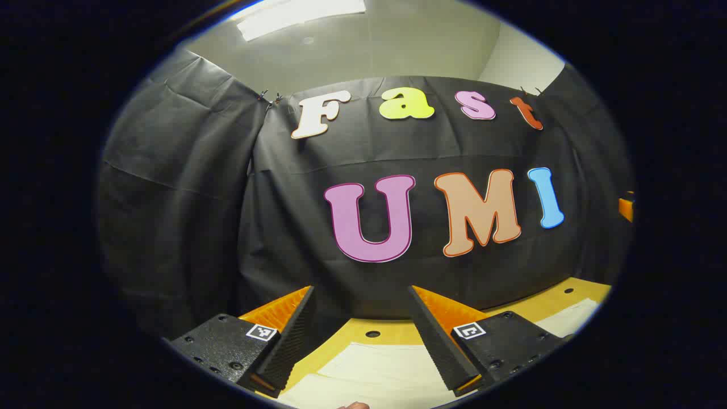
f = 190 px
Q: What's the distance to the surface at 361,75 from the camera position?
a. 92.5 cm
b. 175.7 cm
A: a
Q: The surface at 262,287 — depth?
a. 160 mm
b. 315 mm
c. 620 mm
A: c
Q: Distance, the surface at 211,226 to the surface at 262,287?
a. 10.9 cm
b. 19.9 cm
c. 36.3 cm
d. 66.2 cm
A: c
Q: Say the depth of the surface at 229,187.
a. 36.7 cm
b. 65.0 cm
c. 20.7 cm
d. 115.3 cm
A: b
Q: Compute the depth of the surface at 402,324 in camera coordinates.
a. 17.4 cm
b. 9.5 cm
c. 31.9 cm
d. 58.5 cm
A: d
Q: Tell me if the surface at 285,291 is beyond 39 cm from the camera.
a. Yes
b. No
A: a
